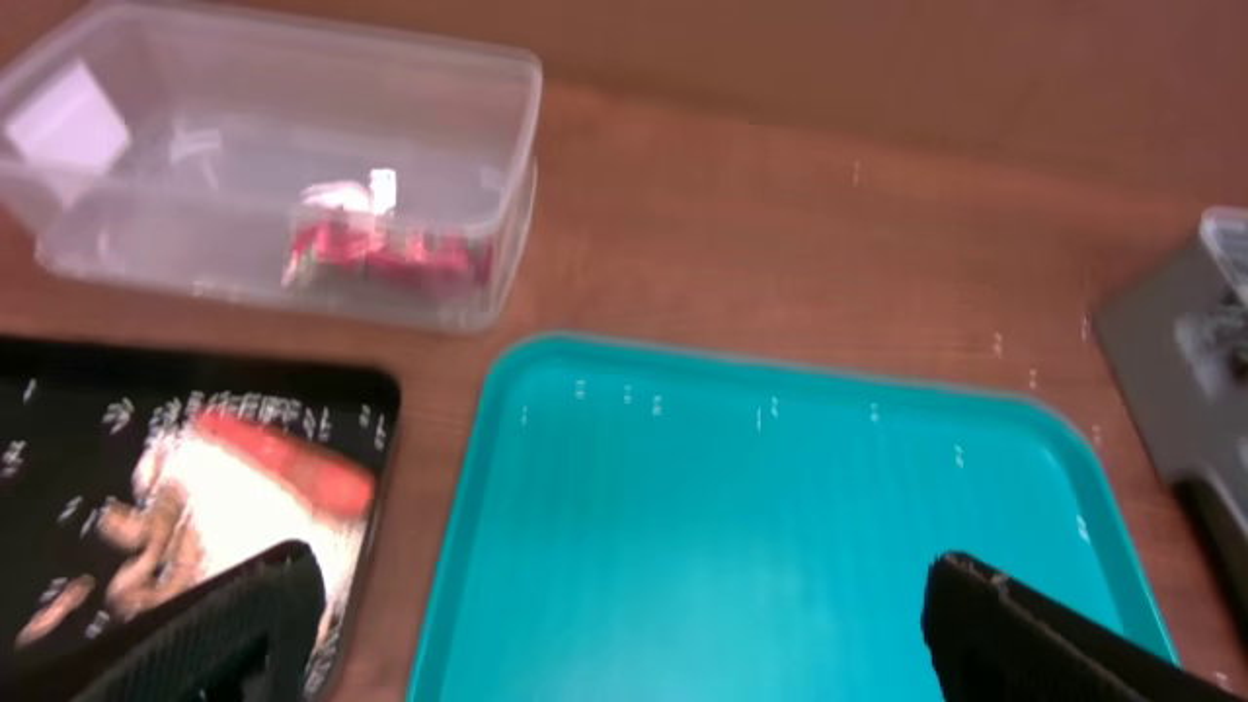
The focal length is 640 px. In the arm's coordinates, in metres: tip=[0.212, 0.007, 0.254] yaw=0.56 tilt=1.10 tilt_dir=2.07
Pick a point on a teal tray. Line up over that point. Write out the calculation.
Teal tray: pixel (712, 504)
Where the gripper would land: below the picture
Gap right in the picture: about 0.089 m
Gap up in the picture: about 0.127 m
Picture right, in the arm's axes = (cos(yaw), sin(yaw)) = (cos(0.56), sin(0.56)) = (0.847, 0.531)
Picture up, in the arm's axes = (-sin(yaw), cos(yaw)) = (-0.531, 0.847)
Move = gap right * picture right + gap up * picture up = 0.089 * (0.847, 0.531) + 0.127 * (-0.531, 0.847) = (0.008, 0.155) m
Goal = tip + move = (0.212, 0.007) + (0.008, 0.155) = (0.220, 0.162) m
Distance to move = sqrt(0.008^2 + 0.155^2) = 0.155 m
Lined up to begin with (within 0.02 m)? 0.155 >= 0.02, so no
